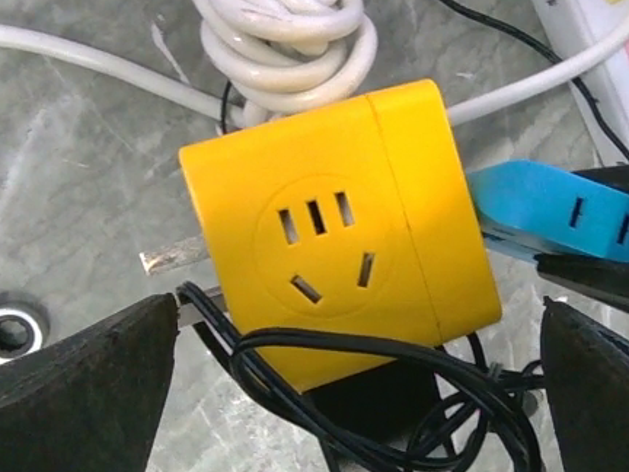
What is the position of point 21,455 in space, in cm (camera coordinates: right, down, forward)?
(-4.0, 3.0, 9.0)

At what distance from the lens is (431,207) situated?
137 mm

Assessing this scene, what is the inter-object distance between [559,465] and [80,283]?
0.741 feet

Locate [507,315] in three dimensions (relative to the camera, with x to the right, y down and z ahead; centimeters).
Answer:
(8.5, 3.5, 26.9)

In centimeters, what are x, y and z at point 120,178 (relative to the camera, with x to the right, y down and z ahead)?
(-7.0, -2.1, 23.7)

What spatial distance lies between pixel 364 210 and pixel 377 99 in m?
0.024

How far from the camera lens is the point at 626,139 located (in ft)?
0.765

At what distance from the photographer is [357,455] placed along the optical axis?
0.444ft

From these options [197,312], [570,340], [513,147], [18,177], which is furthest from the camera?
[513,147]

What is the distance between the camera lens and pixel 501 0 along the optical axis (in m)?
0.245

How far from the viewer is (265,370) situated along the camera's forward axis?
134 millimetres

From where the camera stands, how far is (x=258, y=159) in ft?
0.440

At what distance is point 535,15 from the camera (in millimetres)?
248

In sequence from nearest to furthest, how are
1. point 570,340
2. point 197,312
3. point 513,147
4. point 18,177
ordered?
point 570,340 < point 197,312 < point 18,177 < point 513,147

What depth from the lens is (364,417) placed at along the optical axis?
14.2 centimetres

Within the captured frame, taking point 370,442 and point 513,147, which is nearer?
point 370,442

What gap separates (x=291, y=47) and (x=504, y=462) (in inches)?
8.26

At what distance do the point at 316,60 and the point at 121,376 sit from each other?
0.107 metres

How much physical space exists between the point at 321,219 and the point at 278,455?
160 millimetres

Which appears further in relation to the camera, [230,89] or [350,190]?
[230,89]

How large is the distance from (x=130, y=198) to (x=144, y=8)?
0.222 ft

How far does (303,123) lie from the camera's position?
5.32 inches

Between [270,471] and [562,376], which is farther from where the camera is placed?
[270,471]
